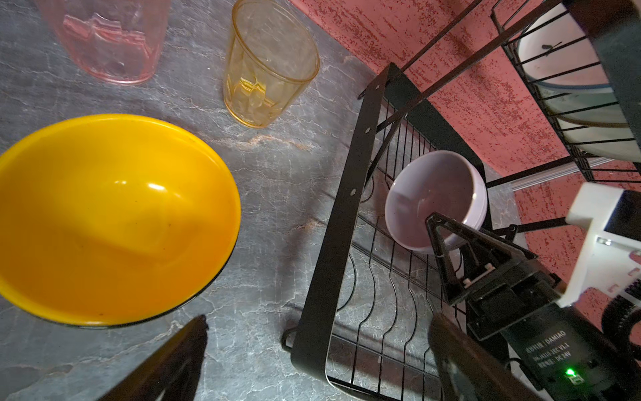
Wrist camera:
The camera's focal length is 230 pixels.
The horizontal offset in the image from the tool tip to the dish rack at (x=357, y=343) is 4.5 centimetres to the right.
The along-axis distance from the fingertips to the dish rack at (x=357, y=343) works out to 9.5 centimetres.
